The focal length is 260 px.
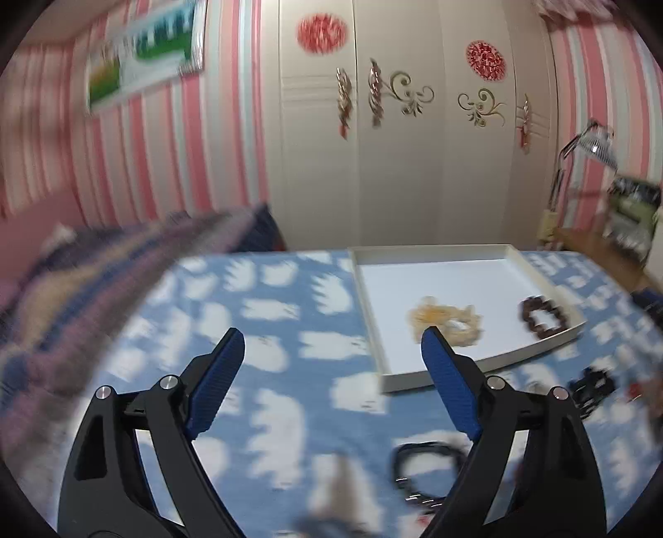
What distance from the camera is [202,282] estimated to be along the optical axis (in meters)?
0.408

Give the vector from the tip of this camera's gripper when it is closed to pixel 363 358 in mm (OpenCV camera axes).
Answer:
(37, 75, 151)

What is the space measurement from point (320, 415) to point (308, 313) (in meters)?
0.154

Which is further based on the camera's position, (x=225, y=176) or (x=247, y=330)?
(x=225, y=176)

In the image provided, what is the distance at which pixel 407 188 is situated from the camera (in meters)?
1.095

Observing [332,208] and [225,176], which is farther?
[225,176]

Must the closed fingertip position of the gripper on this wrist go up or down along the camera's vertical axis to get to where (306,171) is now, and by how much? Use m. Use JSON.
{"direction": "up", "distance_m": 0.439}

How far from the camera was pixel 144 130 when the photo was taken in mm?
1380

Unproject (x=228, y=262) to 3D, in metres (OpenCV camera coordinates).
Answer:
(-0.199, -0.004, 0.469)

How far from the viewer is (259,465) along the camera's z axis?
16.6 centimetres

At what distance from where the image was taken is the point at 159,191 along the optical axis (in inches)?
64.41

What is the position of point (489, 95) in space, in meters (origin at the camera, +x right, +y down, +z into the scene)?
(0.750, -0.801, 0.842)

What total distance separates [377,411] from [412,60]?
3.987 ft

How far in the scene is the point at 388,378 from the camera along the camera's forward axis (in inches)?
9.02

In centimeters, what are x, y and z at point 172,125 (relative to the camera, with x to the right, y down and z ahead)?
(-115.7, -101.1, 140.1)

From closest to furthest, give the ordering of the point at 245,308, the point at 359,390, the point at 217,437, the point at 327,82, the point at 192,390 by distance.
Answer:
the point at 192,390 → the point at 217,437 → the point at 359,390 → the point at 245,308 → the point at 327,82

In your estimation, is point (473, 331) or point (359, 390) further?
point (473, 331)

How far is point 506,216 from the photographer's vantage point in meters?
1.128

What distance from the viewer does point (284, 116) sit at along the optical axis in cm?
94.1

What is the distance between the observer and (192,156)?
1534mm

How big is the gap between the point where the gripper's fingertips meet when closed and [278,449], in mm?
150

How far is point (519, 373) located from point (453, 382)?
0.267 meters

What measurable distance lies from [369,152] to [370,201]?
0.739ft

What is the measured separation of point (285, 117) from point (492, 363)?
1088mm

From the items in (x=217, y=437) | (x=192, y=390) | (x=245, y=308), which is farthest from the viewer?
(x=245, y=308)

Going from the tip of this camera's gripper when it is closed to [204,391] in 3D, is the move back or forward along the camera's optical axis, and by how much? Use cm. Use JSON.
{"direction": "back", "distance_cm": 6.1}

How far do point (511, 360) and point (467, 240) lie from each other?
3.655 ft
